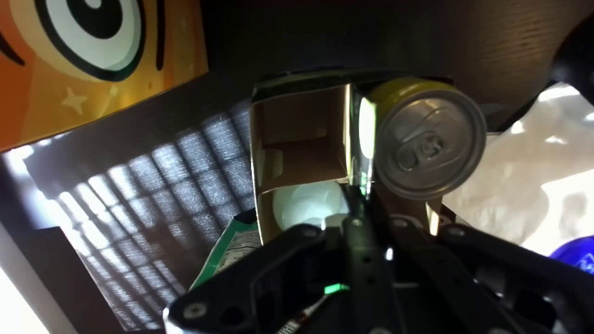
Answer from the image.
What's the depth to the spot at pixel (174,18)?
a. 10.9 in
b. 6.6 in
a
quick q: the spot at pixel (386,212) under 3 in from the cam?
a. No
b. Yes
a
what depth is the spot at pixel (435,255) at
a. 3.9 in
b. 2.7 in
a
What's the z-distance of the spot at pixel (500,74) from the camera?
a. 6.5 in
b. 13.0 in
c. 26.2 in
b
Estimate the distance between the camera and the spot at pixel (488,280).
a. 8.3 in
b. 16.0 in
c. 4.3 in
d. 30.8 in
c
